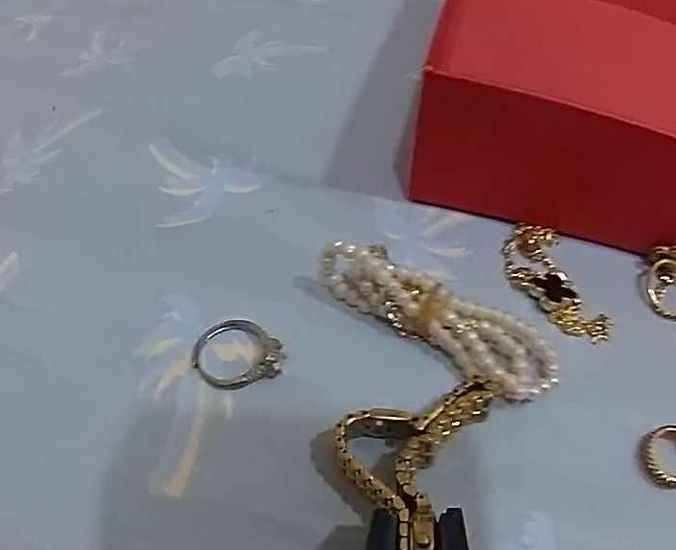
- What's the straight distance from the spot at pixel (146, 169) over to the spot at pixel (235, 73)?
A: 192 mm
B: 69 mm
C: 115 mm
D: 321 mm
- B: 69 mm
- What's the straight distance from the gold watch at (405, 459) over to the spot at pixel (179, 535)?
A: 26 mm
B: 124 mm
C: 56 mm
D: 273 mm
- C: 56 mm
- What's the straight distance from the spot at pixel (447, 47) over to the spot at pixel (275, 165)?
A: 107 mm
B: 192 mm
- A: 107 mm
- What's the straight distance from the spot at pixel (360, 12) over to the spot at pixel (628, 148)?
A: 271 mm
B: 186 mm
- B: 186 mm
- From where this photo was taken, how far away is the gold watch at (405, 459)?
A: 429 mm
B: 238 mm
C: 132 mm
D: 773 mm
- C: 132 mm
